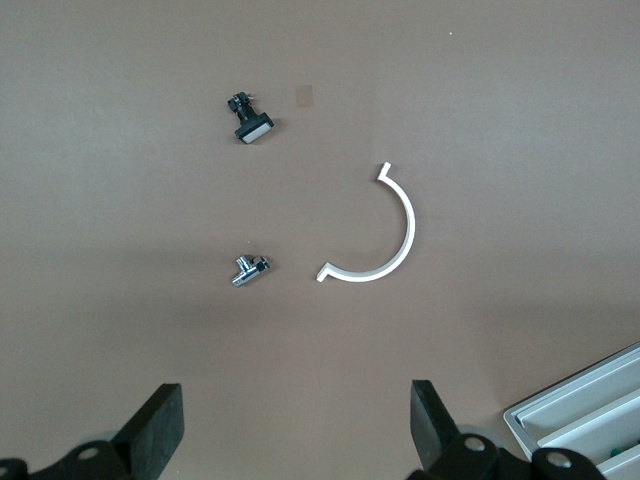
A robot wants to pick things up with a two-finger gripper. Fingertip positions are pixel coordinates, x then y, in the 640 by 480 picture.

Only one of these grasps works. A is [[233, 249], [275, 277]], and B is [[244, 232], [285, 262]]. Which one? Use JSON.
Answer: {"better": "A", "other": "misses"}

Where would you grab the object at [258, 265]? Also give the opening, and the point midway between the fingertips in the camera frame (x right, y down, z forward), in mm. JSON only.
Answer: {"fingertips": [[237, 250], [257, 282]], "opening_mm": 56, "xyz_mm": [-112, 33, 574]}

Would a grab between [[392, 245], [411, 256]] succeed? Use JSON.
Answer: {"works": true}

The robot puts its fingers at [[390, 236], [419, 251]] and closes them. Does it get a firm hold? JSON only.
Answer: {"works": true}

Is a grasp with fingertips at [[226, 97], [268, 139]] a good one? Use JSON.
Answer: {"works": true}

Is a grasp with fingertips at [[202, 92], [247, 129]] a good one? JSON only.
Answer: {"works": false, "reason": "finger_hits_object"}

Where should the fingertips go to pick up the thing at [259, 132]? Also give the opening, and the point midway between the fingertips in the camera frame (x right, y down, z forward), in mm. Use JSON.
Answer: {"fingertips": [[228, 142], [274, 103]], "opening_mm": 83, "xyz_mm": [-100, -169, 539]}

